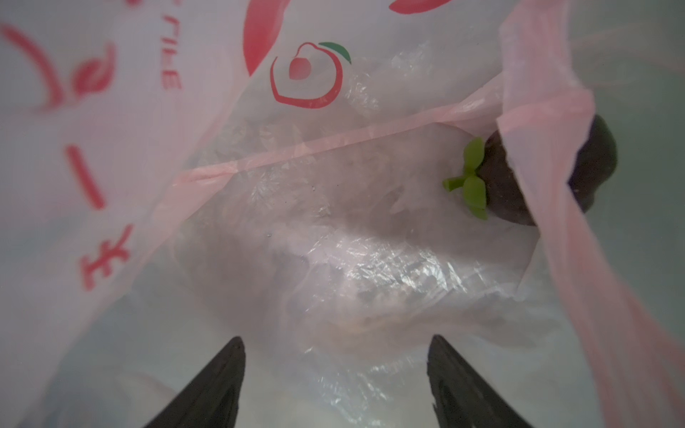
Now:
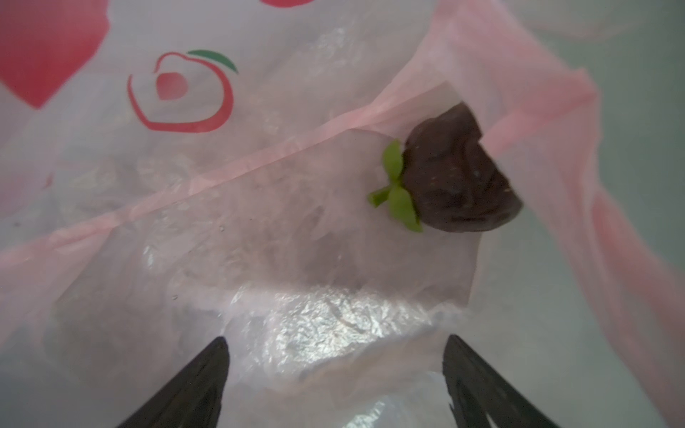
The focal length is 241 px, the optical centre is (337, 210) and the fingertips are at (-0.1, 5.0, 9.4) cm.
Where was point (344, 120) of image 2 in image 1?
[432, 114]
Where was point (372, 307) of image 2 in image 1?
[434, 277]
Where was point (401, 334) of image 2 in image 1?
[457, 305]
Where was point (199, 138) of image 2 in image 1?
[309, 113]
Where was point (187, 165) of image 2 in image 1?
[296, 134]
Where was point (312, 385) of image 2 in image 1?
[373, 329]
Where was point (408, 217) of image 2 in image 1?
[479, 202]
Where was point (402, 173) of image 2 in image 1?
[481, 165]
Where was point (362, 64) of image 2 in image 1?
[456, 67]
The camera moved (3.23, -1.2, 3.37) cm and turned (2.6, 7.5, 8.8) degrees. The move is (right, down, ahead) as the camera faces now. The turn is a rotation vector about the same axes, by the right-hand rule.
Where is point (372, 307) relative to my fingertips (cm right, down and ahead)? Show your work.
Same point in image 1: (434, 277)
Lens distortion: small
Corrected for the turn = (434, 277) rotated by (-2.6, -7.5, -8.8) degrees = (409, 273)
Parallax in x = 409 - 372 = 37 px
Pixels from centre = 409 - 337 = 72 px
Depth = (focal length * move right - pixels from centre * move ahead) / parallax = (241 * 3.23 - 72 * 3.37) / 37 = (778.43 - 242.64) / 37 = 535.79 / 37 = 14.5 cm
Right of the camera: about 2.1 cm
Down from the camera: about 5.5 cm
Offset = (right, down, depth) - fingertips = (2.1, 5.5, 14.5) - (-0.1, 5.0, 9.4) = (2.2, 0.5, 5.1) cm
Between the fingers? no
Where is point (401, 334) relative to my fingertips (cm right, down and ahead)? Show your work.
Same point in image 1: (457, 305)
Lens distortion: small
Corrected for the turn = (457, 305) rotated by (-2.6, -7.5, -8.8) degrees = (435, 295)
Parallax in y = 295 - 334 = -39 px
Pixels from centre = 295 - 210 = 85 px
Depth = (focal length * move down - pixels from centre * move ahead) / parallax = (241 * (-1.2) - 85 * 3.37) / (-39) = (-289.2 - 286.45) / (-39) = -575.65 / (-39) = 14.8 cm
Right of the camera: about 3.9 cm
Down from the camera: about 7.1 cm
Offset = (right, down, depth) - fingertips = (3.9, 7.1, 14.8) - (-0.1, 5.0, 9.4) = (4.0, 2.1, 5.4) cm
Between the fingers? no
